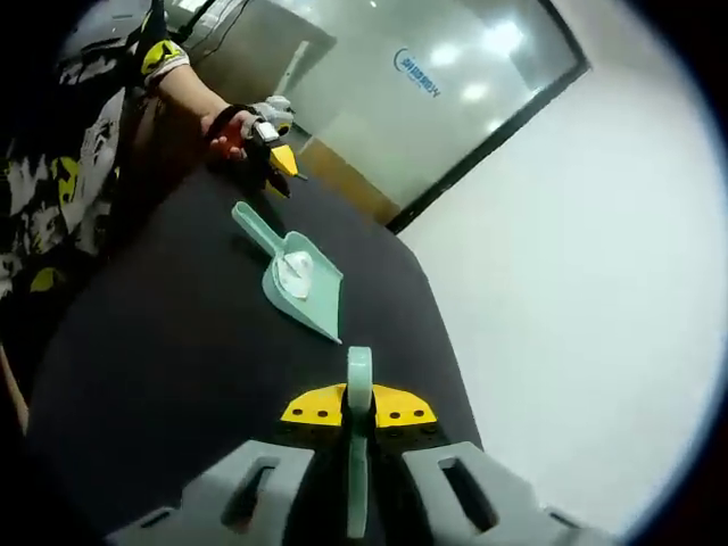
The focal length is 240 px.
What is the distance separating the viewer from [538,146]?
648 millimetres

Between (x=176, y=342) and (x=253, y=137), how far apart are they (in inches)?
10.79

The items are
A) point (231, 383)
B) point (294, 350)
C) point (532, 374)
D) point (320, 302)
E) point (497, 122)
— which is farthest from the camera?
point (497, 122)

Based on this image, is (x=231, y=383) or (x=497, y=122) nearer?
(x=231, y=383)

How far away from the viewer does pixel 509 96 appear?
70.4cm

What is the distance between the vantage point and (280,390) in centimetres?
19.6

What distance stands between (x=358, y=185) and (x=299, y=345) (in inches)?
35.89

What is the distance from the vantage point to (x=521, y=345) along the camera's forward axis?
0.455 metres

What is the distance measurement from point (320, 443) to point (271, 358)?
0.575 ft

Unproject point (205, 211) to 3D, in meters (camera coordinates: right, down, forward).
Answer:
(-0.208, -0.082, 0.260)

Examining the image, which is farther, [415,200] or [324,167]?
[415,200]

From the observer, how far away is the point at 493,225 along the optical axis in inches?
27.29

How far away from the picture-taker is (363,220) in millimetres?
715

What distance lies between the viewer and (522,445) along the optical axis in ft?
1.043

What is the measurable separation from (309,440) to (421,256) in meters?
0.886

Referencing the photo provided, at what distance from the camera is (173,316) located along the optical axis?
158 mm

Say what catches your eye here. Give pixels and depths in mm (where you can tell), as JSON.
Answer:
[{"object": "mint-green broom handle", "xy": [358, 455]}, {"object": "green dustpan", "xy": [298, 282], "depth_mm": 299}, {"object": "dark tabletop", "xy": [171, 364], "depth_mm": 133}]

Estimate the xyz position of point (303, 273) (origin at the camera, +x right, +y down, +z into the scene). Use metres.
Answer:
(-0.079, 0.001, 0.314)
